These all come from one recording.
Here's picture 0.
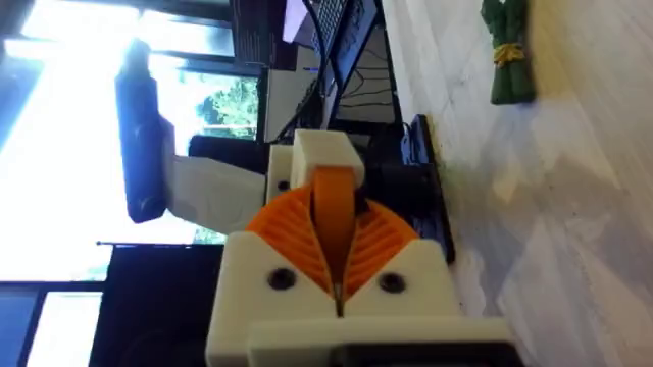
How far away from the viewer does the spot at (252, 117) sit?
3.40m
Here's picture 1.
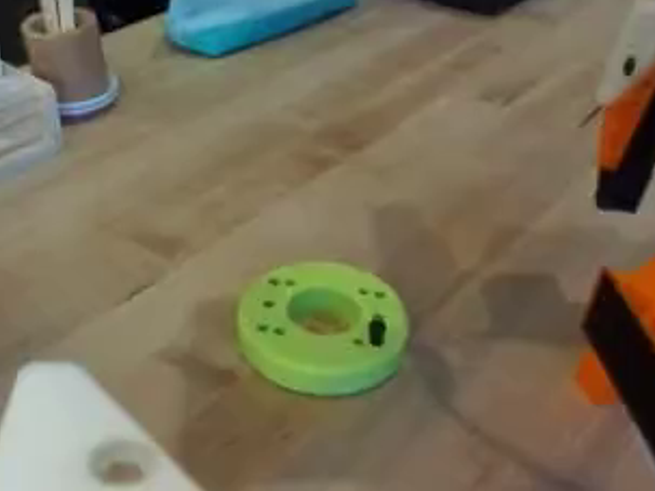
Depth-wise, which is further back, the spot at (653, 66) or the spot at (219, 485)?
The spot at (653, 66)
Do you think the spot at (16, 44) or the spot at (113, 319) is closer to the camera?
The spot at (113, 319)
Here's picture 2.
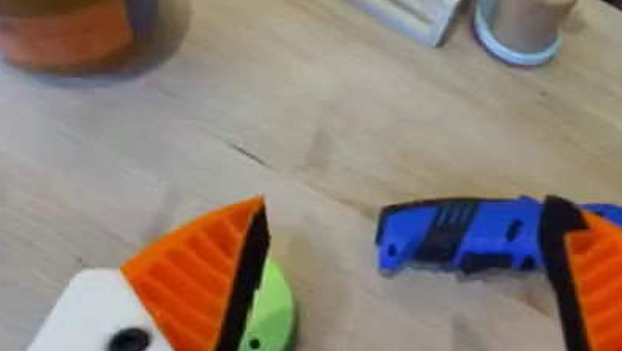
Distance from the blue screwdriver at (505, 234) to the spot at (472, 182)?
0.07m
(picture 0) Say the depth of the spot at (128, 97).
0.27m
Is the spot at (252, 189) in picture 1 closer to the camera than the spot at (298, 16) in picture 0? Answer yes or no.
Yes
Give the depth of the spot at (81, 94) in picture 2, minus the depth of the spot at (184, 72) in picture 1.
-0.27m
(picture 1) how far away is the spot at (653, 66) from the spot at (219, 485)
0.28m
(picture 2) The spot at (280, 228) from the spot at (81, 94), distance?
0.16m
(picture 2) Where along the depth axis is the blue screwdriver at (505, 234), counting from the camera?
0.37m
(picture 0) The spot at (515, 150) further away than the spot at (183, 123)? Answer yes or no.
No
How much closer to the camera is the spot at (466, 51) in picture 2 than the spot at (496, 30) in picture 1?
0.32m
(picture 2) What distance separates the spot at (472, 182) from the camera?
0.42m
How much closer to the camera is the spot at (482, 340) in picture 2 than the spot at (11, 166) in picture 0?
2.19m
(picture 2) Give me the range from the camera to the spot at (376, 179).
0.41m
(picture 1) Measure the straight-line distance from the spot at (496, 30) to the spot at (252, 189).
0.37m
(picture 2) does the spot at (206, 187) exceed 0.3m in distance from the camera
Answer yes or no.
Yes
